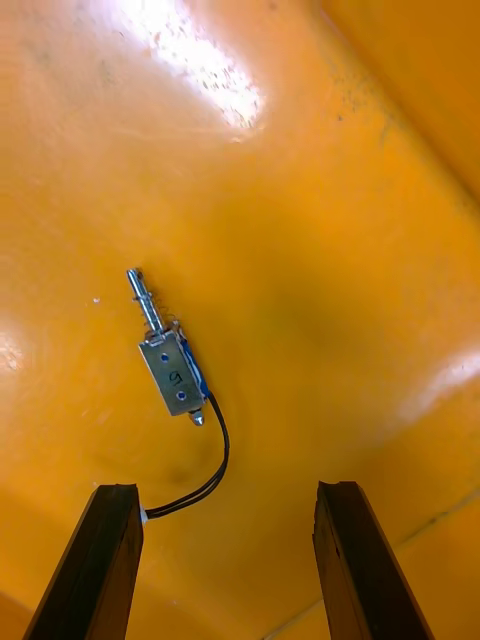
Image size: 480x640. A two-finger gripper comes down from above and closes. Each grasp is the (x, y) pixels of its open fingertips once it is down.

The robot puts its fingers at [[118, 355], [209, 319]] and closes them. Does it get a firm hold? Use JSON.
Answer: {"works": true}

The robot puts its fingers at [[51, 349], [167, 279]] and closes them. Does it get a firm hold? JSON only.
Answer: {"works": false, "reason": "slips"}

